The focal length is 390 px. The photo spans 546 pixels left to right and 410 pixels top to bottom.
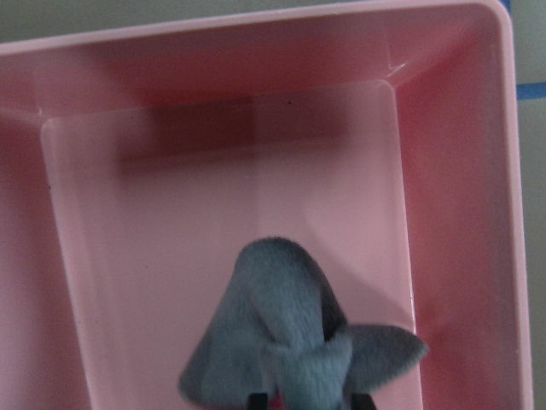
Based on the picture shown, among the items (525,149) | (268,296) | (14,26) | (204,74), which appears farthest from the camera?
(525,149)

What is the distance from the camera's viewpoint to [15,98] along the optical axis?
19.7cm

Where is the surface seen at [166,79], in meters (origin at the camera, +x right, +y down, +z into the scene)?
(-0.054, -0.062, 0.199)

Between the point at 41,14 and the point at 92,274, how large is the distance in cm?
16.3

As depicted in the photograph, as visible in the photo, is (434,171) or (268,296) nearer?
(268,296)

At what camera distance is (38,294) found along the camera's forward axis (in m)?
0.238

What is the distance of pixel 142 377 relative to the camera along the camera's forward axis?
0.862ft

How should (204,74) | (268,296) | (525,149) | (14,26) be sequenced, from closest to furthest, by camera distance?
(268,296) < (204,74) < (14,26) < (525,149)

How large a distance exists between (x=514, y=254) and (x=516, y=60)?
15.8cm

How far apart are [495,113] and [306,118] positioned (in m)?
0.114

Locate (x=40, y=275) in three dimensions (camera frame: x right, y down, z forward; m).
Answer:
(-0.143, 0.044, 0.241)

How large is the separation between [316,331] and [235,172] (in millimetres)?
123

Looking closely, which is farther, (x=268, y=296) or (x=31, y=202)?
(x=31, y=202)

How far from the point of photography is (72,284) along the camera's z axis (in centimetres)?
25.4

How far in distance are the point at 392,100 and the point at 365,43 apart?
76 millimetres

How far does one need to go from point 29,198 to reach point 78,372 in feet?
0.382

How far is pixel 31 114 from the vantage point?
229 millimetres

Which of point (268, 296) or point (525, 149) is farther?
point (525, 149)

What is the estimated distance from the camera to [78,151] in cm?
24.5

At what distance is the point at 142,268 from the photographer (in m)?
0.255

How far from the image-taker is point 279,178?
0.253m

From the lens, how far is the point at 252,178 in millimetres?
252

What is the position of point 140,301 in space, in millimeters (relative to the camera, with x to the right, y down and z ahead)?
(-87, 64, 257)
